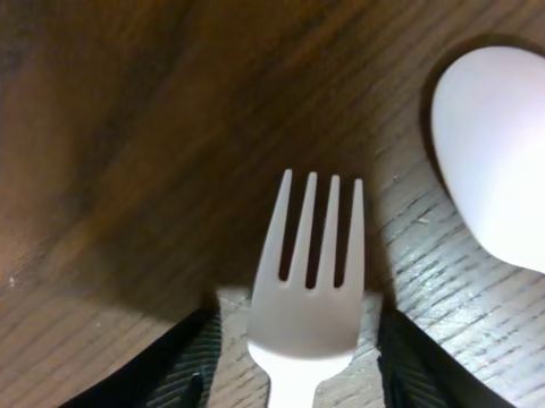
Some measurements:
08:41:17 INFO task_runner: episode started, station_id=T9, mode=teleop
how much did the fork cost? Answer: Can't tell from the photo.
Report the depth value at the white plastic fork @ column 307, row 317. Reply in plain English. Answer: The estimated depth of the white plastic fork @ column 307, row 317 from the camera is 8.0cm.
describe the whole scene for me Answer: A white fork lies on a brown wood-grain surface with its four tines pointing away from the camera. Dark ridged gripper fingers sit on either side of it at the bottom edge. A smooth white rounded piece, likely a spoon's bowl, is cut off at the right edge.
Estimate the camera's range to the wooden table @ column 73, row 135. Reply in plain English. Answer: The distance between the lens and the wooden table @ column 73, row 135 is 8.1cm.
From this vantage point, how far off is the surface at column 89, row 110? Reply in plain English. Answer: The distance from the camera to the surface at column 89, row 110 is 7.9cm.
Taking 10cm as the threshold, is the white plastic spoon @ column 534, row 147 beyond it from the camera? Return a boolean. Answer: false
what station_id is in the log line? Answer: The station_id is T9.
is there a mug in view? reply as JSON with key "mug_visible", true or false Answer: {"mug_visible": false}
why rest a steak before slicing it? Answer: So it keeps more of its juices.
